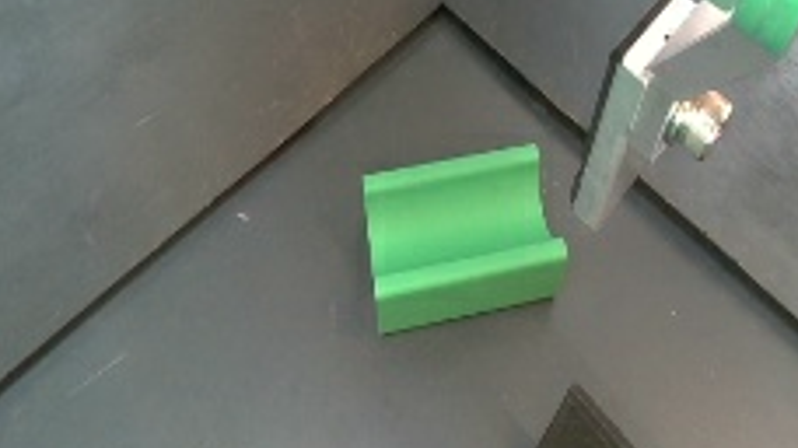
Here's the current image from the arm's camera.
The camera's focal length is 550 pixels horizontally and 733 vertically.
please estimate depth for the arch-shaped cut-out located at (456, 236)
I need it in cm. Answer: About 30 cm.
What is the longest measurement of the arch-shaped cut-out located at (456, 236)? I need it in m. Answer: close to 0.10 m
